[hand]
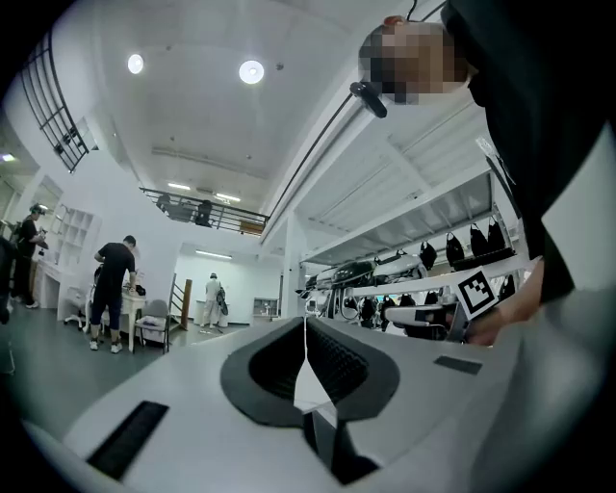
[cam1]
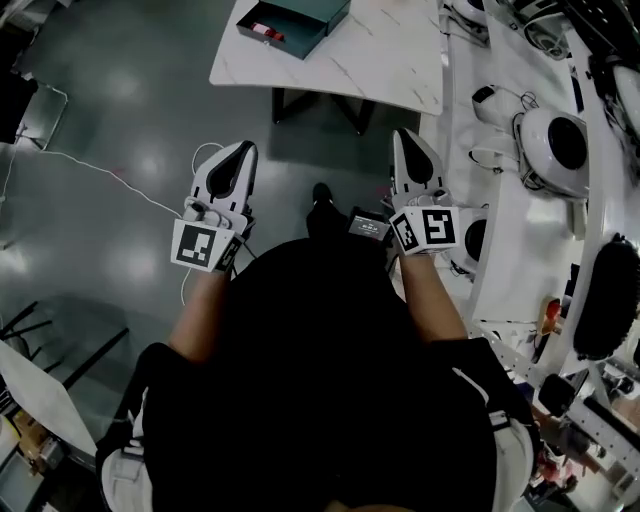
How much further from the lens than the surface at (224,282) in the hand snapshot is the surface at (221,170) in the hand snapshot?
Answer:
It's 0.72 m deeper.
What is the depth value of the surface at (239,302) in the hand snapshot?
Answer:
The camera is 4.62 m from the surface at (239,302) in the hand snapshot.
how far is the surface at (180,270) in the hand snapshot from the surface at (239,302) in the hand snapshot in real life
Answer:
roughly 2.29 m
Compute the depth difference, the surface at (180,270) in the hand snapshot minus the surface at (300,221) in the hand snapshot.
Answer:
The surface at (180,270) in the hand snapshot is farther by 1.73 m.
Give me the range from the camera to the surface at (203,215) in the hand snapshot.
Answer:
3.97 m or so.
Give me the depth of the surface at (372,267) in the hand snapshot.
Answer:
That's 1.06 m.
